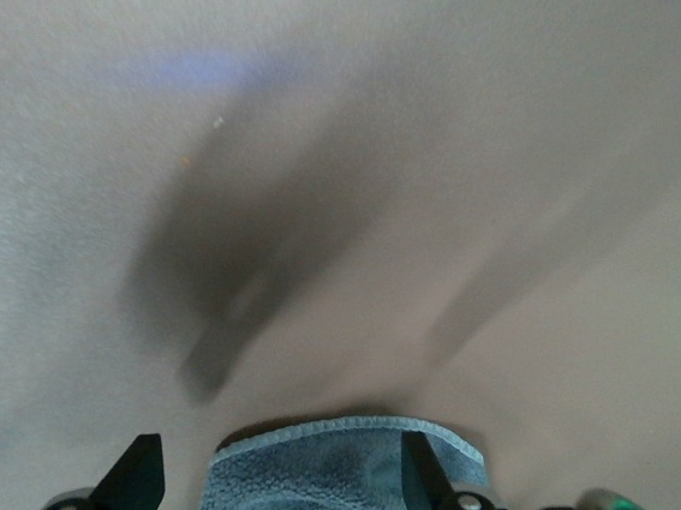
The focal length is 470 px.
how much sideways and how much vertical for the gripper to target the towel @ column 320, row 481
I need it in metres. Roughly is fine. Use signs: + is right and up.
0.01, -0.02
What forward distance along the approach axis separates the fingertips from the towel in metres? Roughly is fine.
0.01
